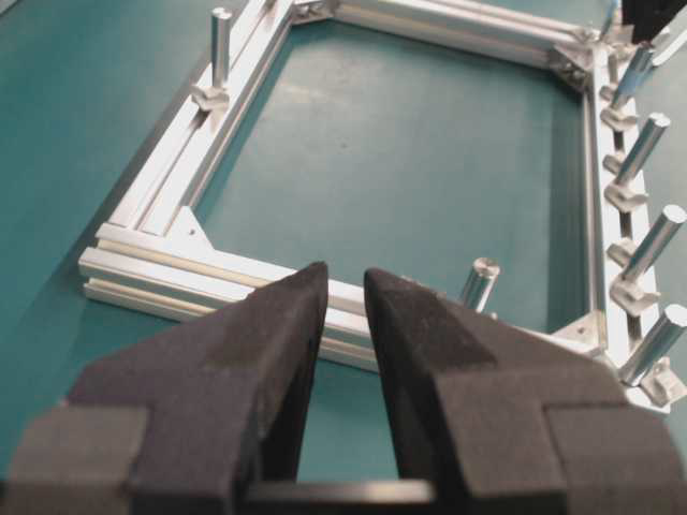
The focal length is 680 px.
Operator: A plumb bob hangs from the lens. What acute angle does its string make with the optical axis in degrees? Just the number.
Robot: 42
